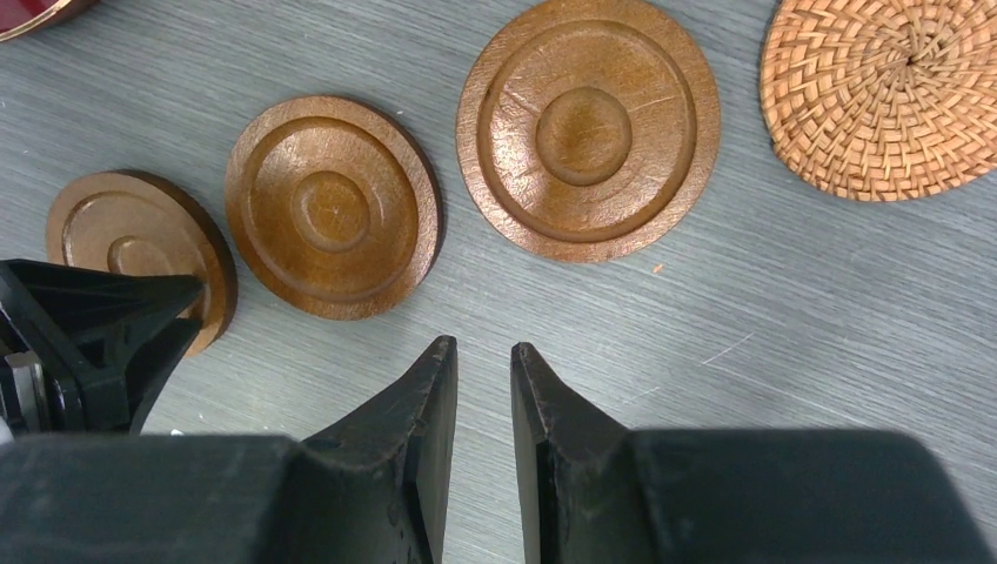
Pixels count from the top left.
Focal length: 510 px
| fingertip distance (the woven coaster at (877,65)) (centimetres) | 19 |
